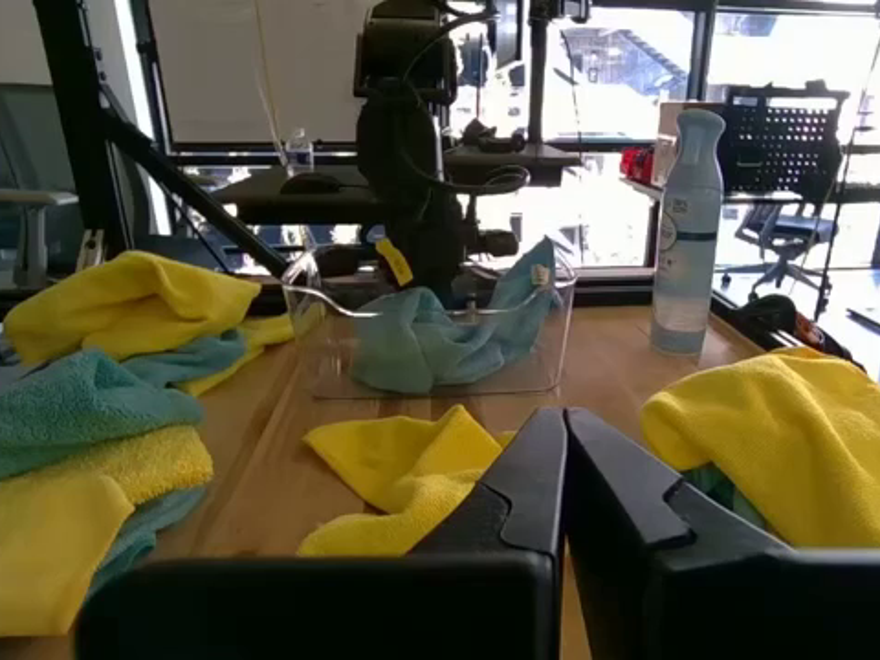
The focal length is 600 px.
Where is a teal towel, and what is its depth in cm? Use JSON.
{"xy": [83, 402], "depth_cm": 32.7}
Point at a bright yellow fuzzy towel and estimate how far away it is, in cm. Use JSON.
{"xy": [409, 461], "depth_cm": 41.7}
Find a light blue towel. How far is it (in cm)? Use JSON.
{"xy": [420, 351], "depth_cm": 51.4}
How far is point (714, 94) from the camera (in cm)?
240.5
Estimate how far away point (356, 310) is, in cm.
50.1
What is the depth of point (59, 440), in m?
0.324
